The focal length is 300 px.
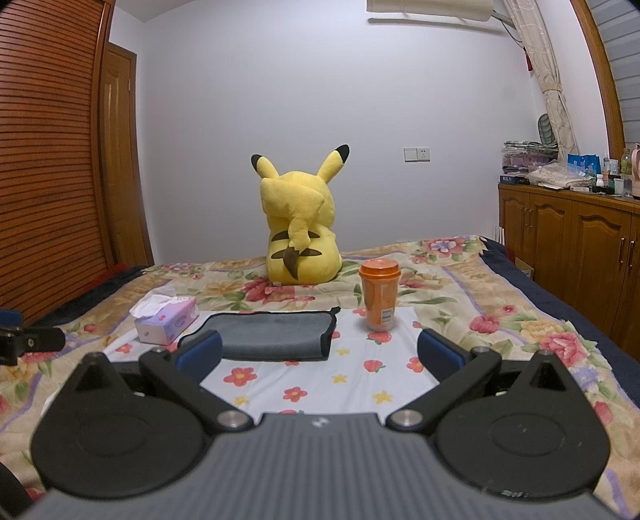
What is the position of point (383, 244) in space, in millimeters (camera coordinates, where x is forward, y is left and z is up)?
(1893, -392, 123)

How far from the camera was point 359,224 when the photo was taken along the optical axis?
6.130 feet

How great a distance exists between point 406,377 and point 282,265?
0.547m

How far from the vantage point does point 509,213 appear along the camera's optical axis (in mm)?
1600

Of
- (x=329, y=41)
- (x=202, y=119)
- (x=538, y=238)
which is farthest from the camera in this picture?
(x=202, y=119)

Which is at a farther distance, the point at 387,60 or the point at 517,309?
the point at 387,60

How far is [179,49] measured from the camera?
61.64 inches

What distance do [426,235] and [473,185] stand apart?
0.474 m

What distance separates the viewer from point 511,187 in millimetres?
1525

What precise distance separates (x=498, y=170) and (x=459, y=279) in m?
1.319

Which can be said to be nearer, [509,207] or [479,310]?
[479,310]

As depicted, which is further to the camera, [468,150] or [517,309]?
[468,150]

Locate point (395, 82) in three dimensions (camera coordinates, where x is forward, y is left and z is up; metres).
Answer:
(1.588, -0.460, 1.149)

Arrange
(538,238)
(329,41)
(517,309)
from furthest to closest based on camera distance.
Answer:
(329,41)
(538,238)
(517,309)

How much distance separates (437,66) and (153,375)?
2121mm

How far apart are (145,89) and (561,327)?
2.641 meters

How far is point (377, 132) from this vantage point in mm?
1695

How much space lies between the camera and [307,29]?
151.1 centimetres

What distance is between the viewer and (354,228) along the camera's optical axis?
187.7cm

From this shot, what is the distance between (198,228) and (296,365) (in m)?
1.724

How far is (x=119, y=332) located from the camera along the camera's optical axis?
2.066 ft

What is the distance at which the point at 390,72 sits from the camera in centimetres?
157.1

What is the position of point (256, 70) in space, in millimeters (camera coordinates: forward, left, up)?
(1613, 436, 1268)
